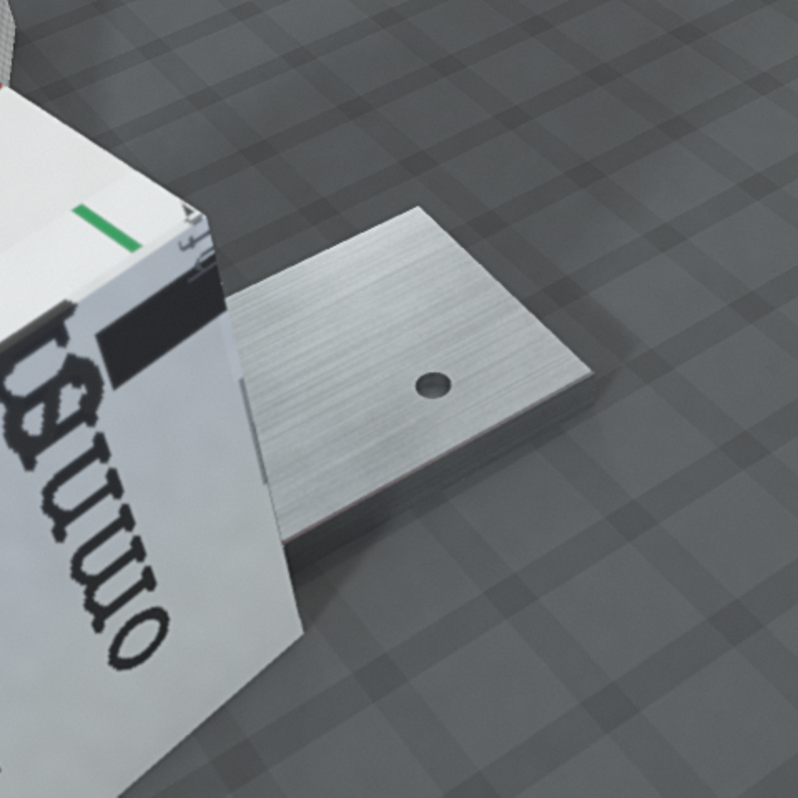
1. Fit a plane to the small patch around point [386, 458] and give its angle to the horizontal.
0 degrees.
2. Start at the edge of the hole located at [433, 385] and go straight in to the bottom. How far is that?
0.3 centimeters.
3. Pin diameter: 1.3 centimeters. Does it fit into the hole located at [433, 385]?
No.
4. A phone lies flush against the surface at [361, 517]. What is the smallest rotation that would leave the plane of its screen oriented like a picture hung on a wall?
0 degrees.
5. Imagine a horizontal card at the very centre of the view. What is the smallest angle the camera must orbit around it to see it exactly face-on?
42 degrees.
